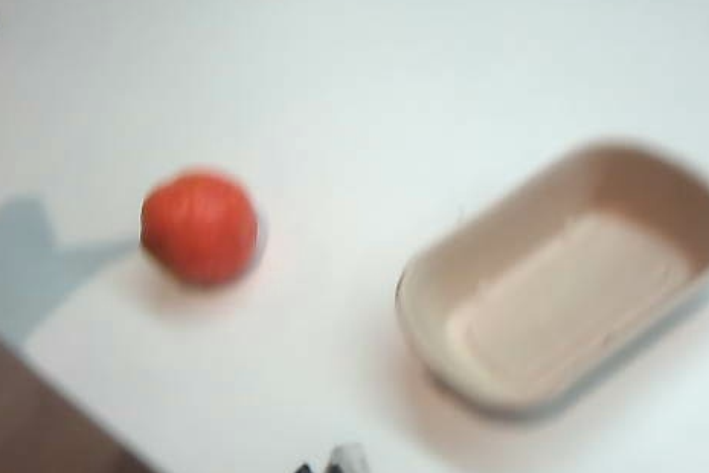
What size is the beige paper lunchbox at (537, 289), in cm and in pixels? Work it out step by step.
True span ~ 18.7 cm
Opposite edges: (431, 370), (693, 173)
Span in pixels = sqrt((693 - 431)**2 + (370 - 173)**2) = 328 px
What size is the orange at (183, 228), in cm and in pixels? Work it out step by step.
True span ~ 7.0 cm
Opposite edges: (142, 228), (256, 228)
Span in pixels = 256 - 142 = 114 px
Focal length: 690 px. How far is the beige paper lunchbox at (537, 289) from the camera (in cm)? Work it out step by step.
Depth = focal length * true span / span in pixels = 690 * 18.7 / 328 = 39.3 cm
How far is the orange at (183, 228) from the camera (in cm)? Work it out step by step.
Depth = focal length * true span / span in pixels = 690 * 7.0 / 114 = 42.4 cm
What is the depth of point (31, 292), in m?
0.508
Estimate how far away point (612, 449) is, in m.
0.355
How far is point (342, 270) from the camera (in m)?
0.459
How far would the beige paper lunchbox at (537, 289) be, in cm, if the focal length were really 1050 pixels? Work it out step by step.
Depth = focal length * true span / span in pixels = 1050 * 18.7 / 328 = 59.9 cm
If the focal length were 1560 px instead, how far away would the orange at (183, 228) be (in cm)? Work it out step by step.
Depth = focal length * true span / span in pixels = 1560 * 7.0 / 114 = 95.8 cm
